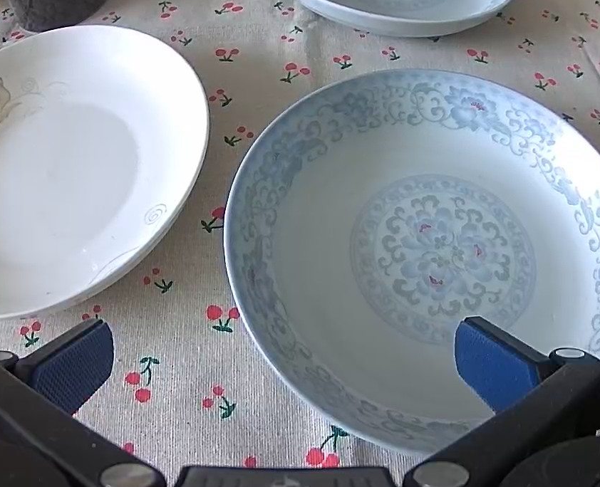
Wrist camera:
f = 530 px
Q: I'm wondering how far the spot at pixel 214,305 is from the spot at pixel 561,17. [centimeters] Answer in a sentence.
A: A straight line from the spot at pixel 561,17 to the spot at pixel 214,305 would be 31 cm long.
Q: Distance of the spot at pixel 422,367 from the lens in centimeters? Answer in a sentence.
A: In this image, the depth of the spot at pixel 422,367 is roughly 20 cm.
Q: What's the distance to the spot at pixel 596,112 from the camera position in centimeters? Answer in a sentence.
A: The distance from the camera to the spot at pixel 596,112 is 28 cm.
